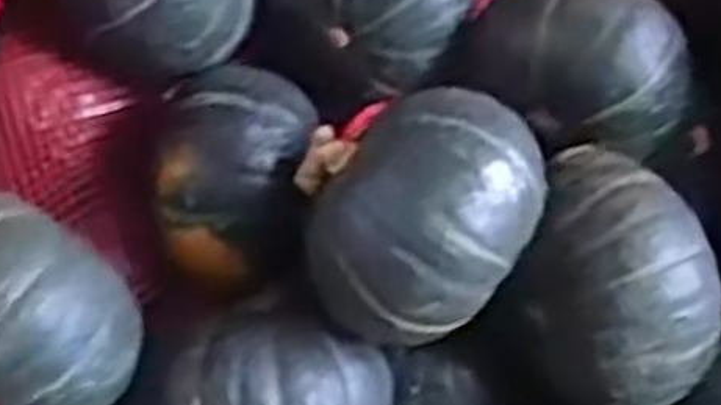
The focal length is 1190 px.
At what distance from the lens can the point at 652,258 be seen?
0.45 meters

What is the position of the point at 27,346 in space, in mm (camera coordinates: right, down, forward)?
(-109, 47, 385)

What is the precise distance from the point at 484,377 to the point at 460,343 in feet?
0.06

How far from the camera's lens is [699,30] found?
61.1cm

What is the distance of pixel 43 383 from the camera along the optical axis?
395 mm

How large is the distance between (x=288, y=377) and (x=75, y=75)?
0.16m

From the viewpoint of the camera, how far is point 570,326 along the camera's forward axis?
0.47m

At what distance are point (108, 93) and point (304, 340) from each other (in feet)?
0.45

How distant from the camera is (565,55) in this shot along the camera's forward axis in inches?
18.36

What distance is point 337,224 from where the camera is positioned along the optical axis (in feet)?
1.38

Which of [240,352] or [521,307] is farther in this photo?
[521,307]

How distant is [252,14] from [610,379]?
0.674 feet

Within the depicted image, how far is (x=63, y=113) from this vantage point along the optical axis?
1.596 feet

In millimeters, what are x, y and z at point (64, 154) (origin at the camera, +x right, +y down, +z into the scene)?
(-123, -20, 494)

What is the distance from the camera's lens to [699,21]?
61.1 cm

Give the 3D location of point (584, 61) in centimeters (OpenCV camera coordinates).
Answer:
(8.5, -5.3, 46.4)

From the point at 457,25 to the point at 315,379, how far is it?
161 millimetres

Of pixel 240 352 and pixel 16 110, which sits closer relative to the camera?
pixel 240 352

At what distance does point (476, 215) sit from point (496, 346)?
11.2cm

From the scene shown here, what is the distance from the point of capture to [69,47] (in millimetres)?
492
